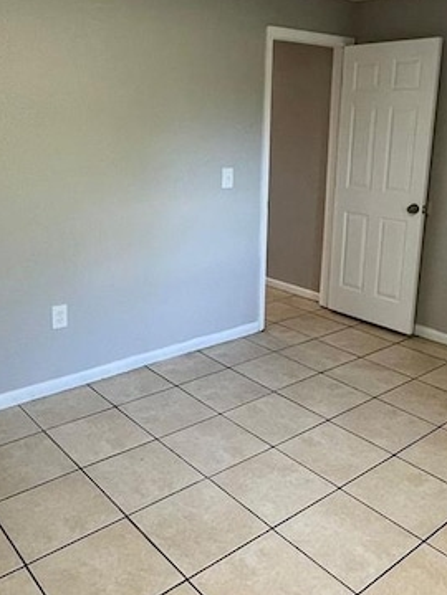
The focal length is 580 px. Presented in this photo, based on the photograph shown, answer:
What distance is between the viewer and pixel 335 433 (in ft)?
9.25

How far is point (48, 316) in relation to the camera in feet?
9.95

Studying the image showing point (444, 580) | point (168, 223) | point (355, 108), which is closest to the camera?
point (444, 580)

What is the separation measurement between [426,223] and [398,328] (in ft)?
2.47

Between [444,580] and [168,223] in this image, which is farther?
[168,223]

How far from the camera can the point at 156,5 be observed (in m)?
3.00

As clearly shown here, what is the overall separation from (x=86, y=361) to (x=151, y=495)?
1.09m

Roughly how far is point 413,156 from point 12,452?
2.97 metres

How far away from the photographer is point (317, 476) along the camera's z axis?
8.19 ft

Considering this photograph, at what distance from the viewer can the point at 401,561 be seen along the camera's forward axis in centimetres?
204

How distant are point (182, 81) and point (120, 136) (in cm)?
52

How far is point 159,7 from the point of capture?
9.88 feet

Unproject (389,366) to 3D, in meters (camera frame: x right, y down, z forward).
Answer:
(1.02, 0.40, 3.60)

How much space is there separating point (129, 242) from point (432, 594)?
85.7 inches

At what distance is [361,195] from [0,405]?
2.76 meters

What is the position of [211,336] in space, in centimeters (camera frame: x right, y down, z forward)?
(-8, 23, 382)

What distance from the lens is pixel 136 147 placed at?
10.2 feet

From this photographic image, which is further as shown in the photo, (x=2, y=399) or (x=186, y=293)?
(x=186, y=293)

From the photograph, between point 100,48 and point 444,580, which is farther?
point 100,48

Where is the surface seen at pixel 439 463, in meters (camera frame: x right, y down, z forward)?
(0.94, 0.71, 2.60)

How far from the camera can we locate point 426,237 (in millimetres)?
3934

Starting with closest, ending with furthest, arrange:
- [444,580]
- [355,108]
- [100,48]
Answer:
[444,580], [100,48], [355,108]

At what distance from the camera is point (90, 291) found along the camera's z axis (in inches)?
124
